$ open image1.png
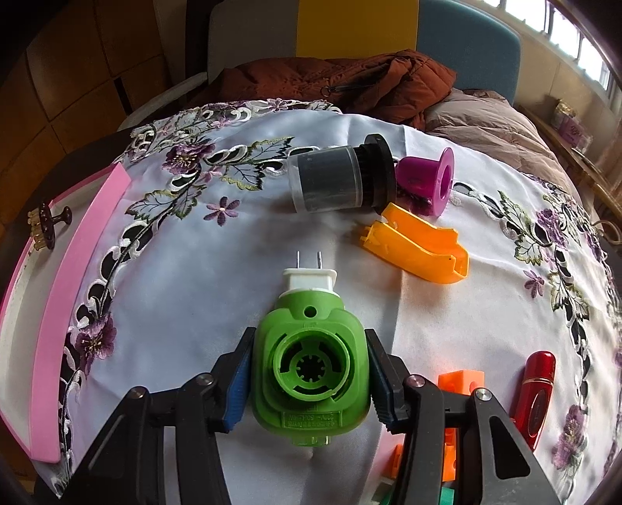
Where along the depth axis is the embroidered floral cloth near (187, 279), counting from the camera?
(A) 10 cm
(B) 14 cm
B
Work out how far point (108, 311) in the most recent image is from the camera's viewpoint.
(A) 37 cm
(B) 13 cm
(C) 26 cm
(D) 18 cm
B
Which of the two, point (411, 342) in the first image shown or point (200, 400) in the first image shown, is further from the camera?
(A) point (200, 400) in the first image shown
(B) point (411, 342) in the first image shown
B
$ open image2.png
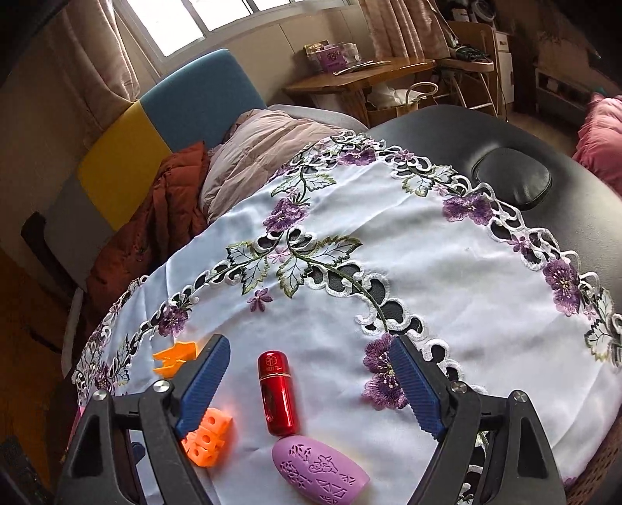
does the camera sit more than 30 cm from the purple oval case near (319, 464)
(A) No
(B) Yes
A
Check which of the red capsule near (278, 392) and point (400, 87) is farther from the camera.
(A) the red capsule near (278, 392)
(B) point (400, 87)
B
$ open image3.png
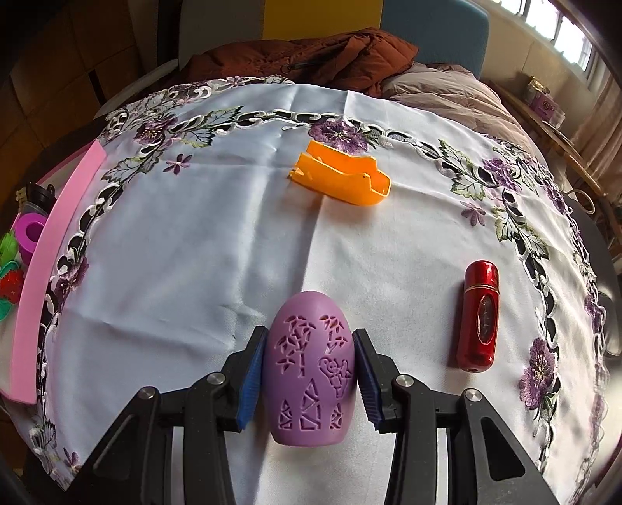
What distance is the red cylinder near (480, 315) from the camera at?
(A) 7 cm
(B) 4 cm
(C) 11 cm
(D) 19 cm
C
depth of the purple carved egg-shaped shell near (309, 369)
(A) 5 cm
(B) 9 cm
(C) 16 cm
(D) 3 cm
B
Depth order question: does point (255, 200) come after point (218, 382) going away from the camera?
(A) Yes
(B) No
A
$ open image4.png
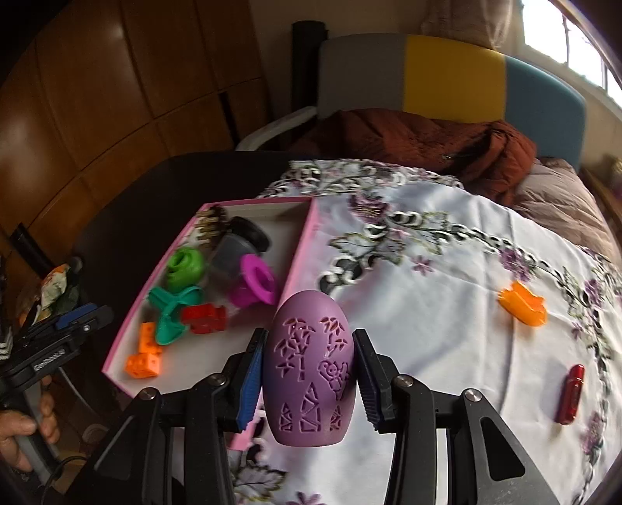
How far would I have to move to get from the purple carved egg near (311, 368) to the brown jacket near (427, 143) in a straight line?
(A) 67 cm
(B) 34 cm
A
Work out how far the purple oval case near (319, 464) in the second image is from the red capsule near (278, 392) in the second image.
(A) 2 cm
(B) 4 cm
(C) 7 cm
C
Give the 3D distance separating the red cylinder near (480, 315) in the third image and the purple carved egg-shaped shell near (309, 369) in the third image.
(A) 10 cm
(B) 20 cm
A
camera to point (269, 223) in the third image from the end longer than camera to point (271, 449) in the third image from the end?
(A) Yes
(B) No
A
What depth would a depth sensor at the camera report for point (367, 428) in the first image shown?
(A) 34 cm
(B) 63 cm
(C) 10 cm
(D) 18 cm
C
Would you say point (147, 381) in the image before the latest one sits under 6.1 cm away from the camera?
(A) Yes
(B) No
B
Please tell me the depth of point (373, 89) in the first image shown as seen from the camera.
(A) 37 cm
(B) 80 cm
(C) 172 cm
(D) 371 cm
A
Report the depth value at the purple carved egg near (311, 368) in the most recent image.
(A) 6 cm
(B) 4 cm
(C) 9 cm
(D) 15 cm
C
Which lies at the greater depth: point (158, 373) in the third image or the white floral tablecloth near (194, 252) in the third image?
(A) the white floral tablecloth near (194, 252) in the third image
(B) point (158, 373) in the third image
A
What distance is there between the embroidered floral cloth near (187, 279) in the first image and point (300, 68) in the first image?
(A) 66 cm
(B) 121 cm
A
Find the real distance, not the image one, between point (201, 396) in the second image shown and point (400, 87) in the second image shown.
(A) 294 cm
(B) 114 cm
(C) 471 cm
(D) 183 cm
B
